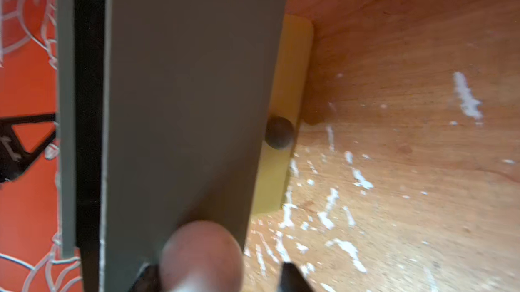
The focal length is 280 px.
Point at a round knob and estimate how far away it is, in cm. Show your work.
Position in the image: (202, 284)
Endpoints: (160, 272), (243, 272)
Span in pixels = 243 - 160 = 83 px
Actual span ~ 2.7 cm
Depth = focal length * actual span / span in pixels = 280 * 2.7 / 83 = 9.1 cm
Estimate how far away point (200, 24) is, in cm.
8.7
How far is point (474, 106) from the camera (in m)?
0.164
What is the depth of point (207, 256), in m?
0.086
